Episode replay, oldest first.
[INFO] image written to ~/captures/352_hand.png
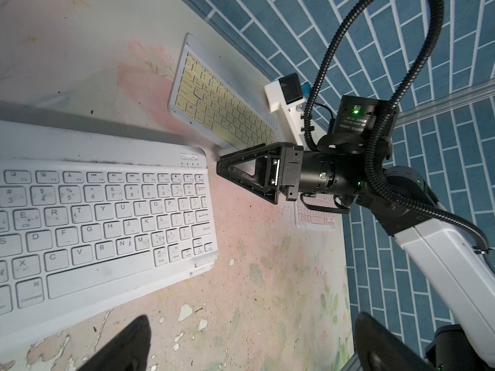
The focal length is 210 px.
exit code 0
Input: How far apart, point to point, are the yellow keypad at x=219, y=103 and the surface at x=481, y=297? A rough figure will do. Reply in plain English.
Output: My estimate is 17 inches.
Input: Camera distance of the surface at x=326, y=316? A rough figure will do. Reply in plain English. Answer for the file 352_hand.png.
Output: Depth: 21 inches.
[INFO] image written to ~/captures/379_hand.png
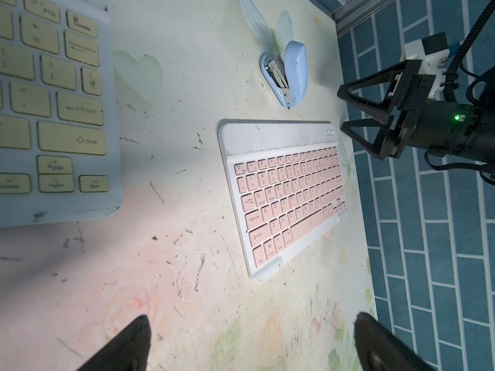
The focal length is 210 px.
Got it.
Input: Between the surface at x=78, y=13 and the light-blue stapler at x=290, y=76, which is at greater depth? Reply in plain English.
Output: The light-blue stapler at x=290, y=76 lies farther out.
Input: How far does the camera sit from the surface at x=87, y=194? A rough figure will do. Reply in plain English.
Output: The depth is 5 inches.
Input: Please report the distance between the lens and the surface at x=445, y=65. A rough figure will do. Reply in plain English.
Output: That's 10 inches.
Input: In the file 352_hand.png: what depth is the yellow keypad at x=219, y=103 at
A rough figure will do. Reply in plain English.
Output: About 15 inches.
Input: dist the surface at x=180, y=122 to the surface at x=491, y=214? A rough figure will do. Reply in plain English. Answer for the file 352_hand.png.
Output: That's roughly 32 inches.
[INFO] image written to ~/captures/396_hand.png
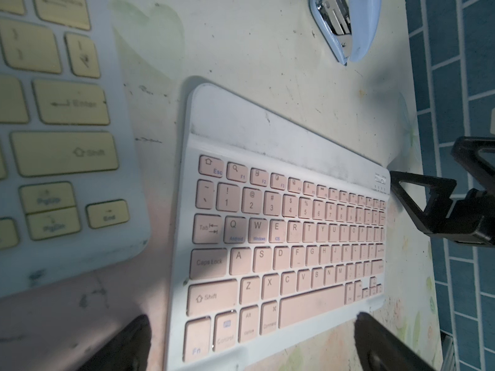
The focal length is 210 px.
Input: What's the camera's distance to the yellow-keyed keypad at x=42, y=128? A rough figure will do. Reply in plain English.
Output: That's 3 inches.
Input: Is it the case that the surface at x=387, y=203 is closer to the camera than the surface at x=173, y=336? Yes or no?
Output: no
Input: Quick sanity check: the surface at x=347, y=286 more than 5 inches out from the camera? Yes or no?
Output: yes
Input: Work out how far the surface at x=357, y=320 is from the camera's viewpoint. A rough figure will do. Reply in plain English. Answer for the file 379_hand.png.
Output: 3 inches from the camera.
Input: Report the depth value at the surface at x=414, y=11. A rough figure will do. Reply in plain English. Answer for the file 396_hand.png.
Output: I'd estimate 14 inches.
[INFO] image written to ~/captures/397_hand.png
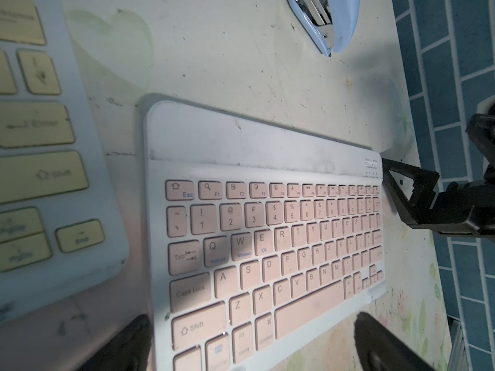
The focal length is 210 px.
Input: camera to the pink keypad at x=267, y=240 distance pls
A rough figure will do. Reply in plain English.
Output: It's roughly 5 inches from the lens.
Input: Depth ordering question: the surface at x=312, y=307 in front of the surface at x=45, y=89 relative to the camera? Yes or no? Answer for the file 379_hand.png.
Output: no
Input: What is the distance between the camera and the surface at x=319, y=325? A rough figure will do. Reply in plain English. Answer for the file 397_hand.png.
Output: Somewhere near 6 inches.
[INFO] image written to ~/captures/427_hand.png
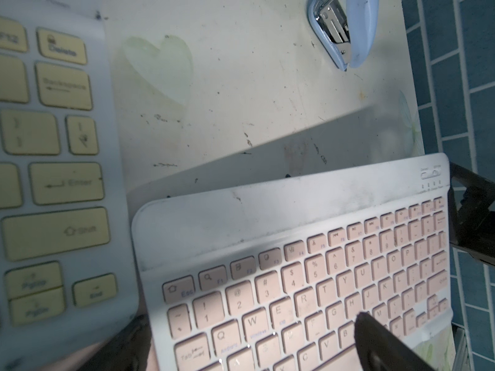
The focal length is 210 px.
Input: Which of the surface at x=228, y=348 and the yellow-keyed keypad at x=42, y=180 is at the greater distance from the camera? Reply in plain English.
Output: That would be the surface at x=228, y=348.
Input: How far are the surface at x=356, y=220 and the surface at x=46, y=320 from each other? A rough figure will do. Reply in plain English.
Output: 6 inches or so.
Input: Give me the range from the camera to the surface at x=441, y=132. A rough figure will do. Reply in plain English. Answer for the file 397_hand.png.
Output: Its depth is about 14 inches.
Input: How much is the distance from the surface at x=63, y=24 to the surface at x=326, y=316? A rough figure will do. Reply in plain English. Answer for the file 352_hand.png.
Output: Best guess: 28 inches.
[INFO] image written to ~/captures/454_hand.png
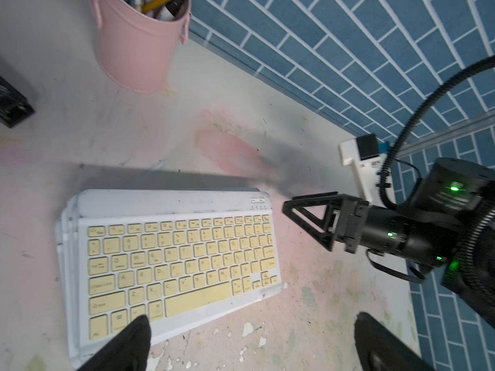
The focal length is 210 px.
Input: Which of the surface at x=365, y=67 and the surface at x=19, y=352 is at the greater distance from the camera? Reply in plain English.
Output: The surface at x=365, y=67 sits farther back.
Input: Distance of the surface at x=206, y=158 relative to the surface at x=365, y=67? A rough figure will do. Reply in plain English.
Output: Estimated: 16 inches.
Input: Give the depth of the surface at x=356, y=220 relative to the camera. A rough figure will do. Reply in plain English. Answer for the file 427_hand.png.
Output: That's 5 inches.
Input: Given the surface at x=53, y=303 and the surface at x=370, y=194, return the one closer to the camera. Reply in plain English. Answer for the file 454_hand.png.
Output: The surface at x=53, y=303 is closer.
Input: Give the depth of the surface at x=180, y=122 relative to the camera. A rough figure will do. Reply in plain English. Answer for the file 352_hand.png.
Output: 12 inches or so.
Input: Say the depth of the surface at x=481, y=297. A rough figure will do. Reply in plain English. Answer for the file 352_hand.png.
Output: Estimated at 8 inches.
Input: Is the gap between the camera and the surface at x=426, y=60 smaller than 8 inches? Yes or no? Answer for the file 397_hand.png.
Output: no
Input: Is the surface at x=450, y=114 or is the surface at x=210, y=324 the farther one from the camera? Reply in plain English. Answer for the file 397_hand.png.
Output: The surface at x=450, y=114 is deeper.
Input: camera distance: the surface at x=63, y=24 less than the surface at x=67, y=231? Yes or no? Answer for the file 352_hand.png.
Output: no
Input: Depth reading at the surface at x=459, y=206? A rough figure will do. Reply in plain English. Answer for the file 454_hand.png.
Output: Estimated at 8 inches.
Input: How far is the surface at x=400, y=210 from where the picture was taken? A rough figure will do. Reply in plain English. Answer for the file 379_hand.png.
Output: Close to 17 inches.
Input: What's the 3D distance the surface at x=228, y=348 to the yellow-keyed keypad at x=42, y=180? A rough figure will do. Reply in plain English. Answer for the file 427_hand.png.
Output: About 4 inches.
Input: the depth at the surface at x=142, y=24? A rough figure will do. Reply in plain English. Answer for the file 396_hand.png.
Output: The camera is 4 inches from the surface at x=142, y=24.
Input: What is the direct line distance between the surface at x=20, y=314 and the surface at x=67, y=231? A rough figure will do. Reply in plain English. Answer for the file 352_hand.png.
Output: It's about 2 inches.
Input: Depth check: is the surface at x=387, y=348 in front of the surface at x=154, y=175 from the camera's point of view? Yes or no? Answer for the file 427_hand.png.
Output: yes
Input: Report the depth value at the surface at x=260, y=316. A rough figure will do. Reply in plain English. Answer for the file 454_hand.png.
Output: Estimated at 13 inches.
